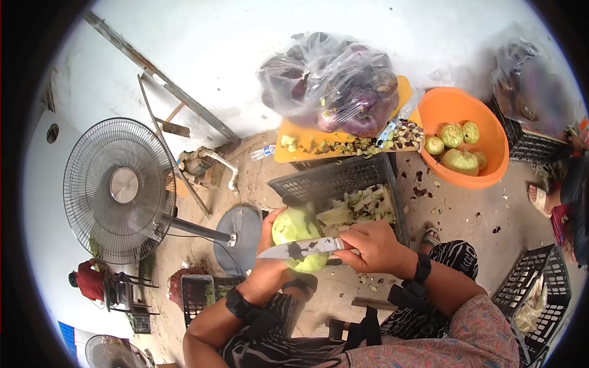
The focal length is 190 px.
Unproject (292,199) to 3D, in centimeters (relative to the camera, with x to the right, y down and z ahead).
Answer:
(-8.6, 2.2, 86.6)

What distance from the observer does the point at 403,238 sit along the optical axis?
0.48m

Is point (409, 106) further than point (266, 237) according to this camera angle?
Yes

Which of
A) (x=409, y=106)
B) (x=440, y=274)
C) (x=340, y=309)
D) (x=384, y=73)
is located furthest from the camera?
(x=340, y=309)

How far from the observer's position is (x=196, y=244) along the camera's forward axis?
123.4 cm

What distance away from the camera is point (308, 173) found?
70.0 cm

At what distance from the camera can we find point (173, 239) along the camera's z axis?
1.40 metres

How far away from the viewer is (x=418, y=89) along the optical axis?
0.58m

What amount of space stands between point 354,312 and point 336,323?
26.0 centimetres

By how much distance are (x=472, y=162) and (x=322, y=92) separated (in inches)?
25.87

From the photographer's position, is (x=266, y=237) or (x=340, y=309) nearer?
(x=266, y=237)

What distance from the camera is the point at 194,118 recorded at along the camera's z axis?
1.06 metres

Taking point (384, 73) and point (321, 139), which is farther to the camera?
point (321, 139)

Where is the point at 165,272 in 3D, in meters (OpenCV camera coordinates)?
(-1.381, 0.735, 1.270)

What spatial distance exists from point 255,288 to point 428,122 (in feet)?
3.27

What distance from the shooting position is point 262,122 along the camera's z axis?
1.20 meters

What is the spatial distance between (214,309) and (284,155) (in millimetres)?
609

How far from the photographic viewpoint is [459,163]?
1.904 ft

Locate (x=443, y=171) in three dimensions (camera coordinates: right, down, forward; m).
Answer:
(0.497, -0.089, 0.580)

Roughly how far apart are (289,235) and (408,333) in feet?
1.14

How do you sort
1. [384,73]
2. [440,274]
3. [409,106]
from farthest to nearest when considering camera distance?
[409,106], [384,73], [440,274]

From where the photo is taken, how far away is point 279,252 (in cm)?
22.8

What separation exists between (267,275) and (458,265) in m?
0.34
